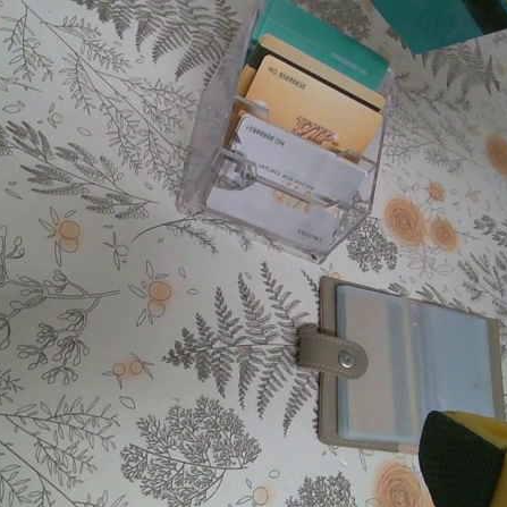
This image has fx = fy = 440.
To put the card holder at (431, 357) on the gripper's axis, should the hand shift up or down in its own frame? down
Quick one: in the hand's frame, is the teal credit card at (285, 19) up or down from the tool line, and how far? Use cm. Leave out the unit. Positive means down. -9.3
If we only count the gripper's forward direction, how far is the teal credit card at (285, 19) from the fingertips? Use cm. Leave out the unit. 22.2
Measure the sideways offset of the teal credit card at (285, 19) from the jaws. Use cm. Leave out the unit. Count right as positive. 4.8
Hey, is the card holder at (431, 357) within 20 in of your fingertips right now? yep
